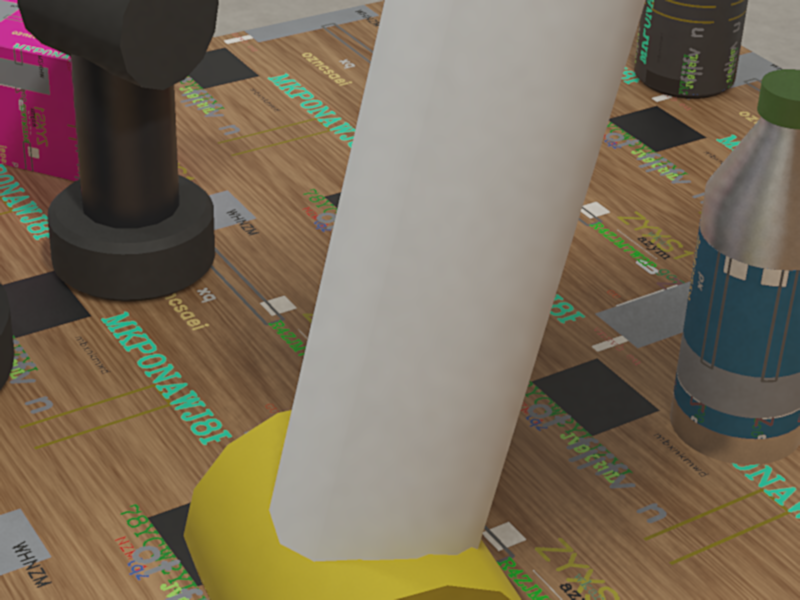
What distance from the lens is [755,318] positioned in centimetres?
72.2

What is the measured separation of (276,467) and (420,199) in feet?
0.411

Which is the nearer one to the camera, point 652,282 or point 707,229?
point 707,229

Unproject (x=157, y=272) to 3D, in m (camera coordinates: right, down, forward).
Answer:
(-0.123, -0.014, 0.849)

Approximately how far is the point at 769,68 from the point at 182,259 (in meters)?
0.463

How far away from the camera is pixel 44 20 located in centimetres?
79.9

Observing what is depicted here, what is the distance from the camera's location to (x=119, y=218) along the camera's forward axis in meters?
0.848

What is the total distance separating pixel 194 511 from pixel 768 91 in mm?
307

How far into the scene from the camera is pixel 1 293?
800mm

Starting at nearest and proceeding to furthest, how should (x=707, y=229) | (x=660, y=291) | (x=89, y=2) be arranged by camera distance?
1. (x=707, y=229)
2. (x=89, y=2)
3. (x=660, y=291)

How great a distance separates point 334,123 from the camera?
1.029 m

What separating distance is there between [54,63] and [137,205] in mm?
125

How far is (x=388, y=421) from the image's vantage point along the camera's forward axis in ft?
1.485

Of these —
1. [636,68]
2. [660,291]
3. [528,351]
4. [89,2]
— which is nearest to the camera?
[528,351]

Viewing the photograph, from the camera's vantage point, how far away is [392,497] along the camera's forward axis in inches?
18.25

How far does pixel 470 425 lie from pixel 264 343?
38.5cm

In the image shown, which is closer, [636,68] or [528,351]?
[528,351]

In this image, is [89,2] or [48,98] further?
[48,98]

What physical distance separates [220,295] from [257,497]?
368 mm

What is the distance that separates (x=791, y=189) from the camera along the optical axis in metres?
0.695

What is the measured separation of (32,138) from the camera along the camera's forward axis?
37.51 inches

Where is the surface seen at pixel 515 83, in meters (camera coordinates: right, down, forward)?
(0.028, -0.052, 0.405)

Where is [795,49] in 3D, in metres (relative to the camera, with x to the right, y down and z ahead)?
(0.740, -0.469, 3.142)
